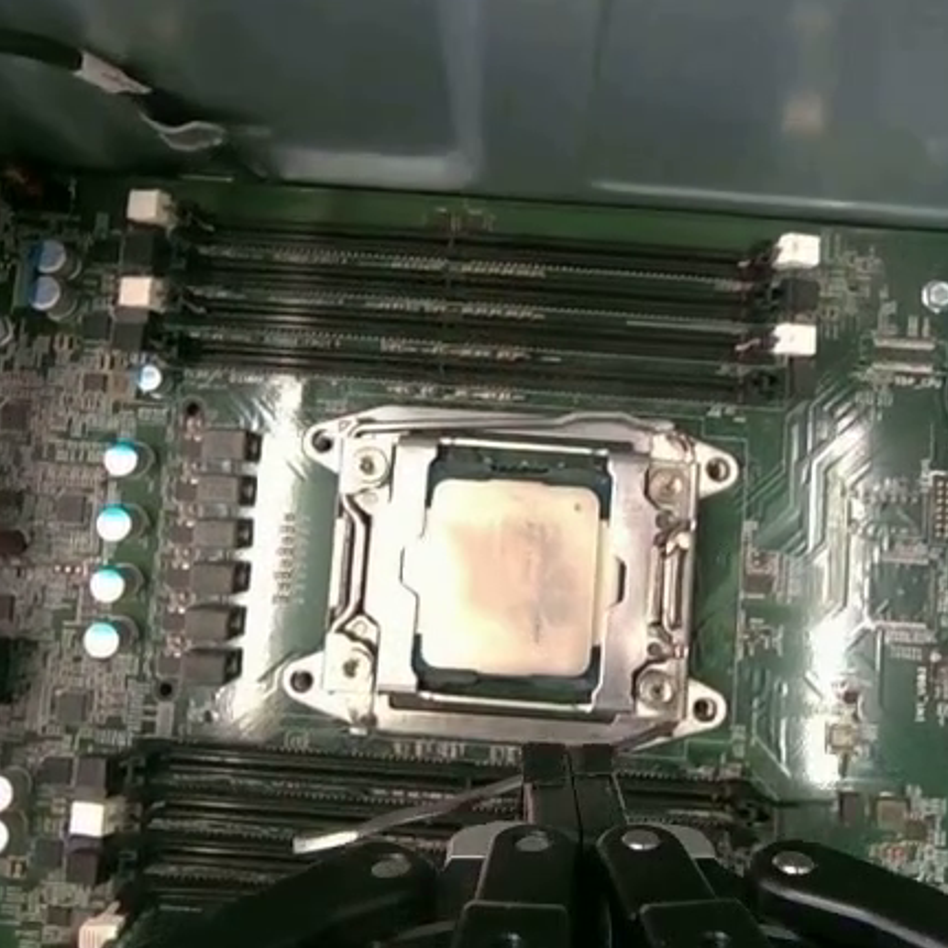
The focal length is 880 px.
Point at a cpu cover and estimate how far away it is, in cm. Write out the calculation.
Location: (667, 572)
Endpoints: (490, 734), (505, 411)
Span in pixels = sqrt((505 - 490)^2 + (734 - 411)^2) = 323 px
Real span ≈ 7.5 cm
Distance = focal length * real span / span in pixels = 880 * 7.5 / 323 = 20.4 cm
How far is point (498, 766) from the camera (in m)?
0.20
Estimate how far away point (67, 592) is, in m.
0.20
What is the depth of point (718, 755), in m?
0.20
